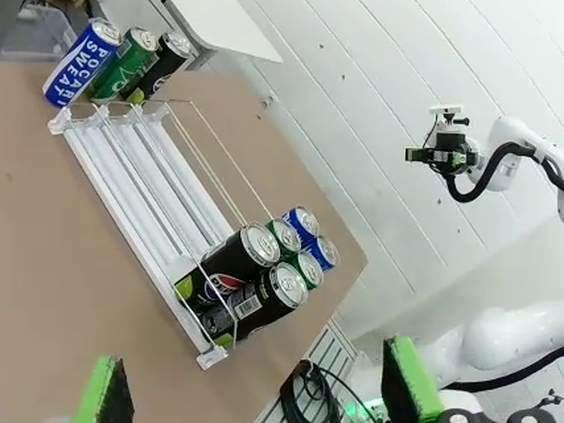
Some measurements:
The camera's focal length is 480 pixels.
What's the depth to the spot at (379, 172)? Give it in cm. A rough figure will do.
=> 211 centimetres
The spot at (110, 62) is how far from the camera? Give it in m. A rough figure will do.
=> 0.64 metres
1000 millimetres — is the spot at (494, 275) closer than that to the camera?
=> no
